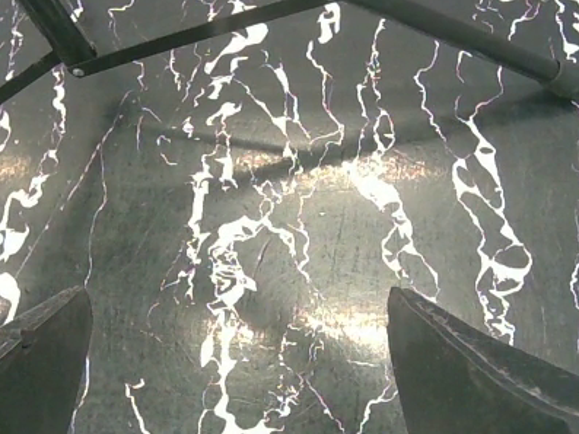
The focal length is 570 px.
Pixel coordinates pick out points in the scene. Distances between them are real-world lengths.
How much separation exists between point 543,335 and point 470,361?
21.7cm

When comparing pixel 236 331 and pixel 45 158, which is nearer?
pixel 236 331

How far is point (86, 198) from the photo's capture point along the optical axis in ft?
1.107

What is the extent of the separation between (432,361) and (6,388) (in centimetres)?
8.0

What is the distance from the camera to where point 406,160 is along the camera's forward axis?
0.328m

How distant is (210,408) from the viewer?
0.290 metres

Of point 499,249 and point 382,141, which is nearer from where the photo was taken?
point 499,249

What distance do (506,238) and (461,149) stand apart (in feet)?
0.182

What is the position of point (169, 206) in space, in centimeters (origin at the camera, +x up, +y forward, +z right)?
(0.6, 33.1, -7.0)

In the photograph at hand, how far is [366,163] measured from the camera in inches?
12.98

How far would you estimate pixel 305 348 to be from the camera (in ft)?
0.974

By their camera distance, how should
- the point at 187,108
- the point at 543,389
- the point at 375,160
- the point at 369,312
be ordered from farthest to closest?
the point at 187,108 > the point at 375,160 > the point at 369,312 > the point at 543,389

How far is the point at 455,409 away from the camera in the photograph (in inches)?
4.09

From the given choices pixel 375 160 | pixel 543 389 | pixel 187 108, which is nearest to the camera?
pixel 543 389

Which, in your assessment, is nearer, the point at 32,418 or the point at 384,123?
the point at 32,418

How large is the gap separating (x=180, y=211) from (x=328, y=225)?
0.086 m

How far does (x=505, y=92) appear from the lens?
33.8 centimetres

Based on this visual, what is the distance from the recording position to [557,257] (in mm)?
303

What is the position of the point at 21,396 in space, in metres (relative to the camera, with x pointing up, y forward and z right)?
(-0.032, 0.098, -0.048)

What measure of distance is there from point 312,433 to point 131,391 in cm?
9.7

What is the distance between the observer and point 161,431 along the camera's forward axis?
288mm

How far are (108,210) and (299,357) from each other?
141mm

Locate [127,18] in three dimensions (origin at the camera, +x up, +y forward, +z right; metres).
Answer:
(0.135, 0.382, -0.110)
